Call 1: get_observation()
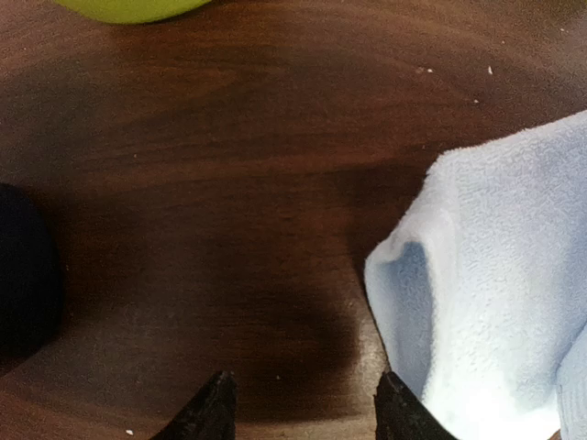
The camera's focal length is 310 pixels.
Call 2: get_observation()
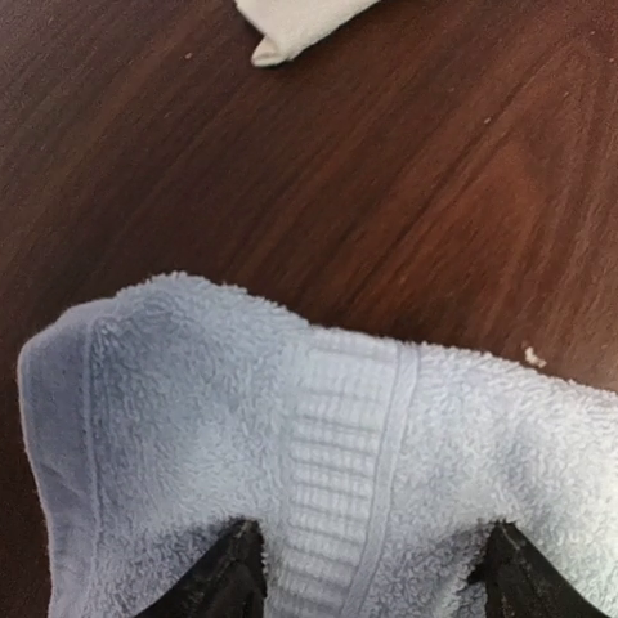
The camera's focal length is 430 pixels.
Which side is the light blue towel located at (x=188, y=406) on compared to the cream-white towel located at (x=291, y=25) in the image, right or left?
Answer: Left
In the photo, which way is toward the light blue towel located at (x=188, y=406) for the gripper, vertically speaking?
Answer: Up
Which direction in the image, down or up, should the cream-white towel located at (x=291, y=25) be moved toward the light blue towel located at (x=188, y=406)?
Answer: Down
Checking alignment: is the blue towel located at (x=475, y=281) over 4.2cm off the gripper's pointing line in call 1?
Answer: Yes
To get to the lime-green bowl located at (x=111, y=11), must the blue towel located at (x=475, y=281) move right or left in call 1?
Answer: Left
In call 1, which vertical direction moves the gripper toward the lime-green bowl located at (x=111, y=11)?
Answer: Up
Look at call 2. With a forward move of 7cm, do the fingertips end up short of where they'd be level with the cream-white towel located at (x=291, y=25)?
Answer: Yes
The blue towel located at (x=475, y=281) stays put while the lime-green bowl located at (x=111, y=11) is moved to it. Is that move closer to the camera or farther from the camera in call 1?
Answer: Farther
